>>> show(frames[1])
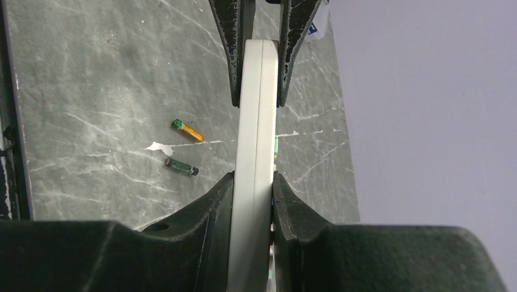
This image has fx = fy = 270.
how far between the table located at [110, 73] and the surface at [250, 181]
23.0 cm
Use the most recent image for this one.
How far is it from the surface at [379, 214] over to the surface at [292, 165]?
37.0 cm
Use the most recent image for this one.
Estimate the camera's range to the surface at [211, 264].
8.2 cm
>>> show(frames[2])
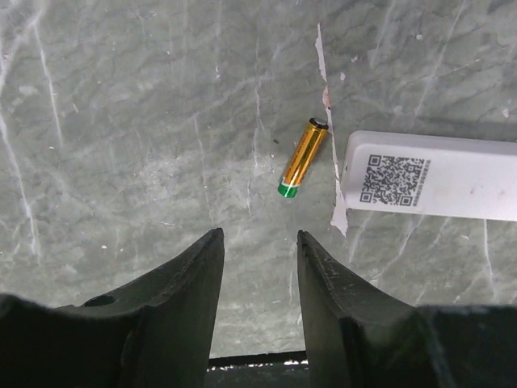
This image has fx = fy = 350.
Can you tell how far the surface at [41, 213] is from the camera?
21.6 cm
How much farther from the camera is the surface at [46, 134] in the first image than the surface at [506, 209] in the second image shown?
6.2 cm
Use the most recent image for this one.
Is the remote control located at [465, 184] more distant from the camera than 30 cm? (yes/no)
no
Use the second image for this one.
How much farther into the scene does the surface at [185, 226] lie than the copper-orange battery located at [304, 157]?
3.9 cm
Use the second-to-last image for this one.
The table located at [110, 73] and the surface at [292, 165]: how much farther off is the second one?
24.6 cm
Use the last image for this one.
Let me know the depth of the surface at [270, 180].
19.1 cm
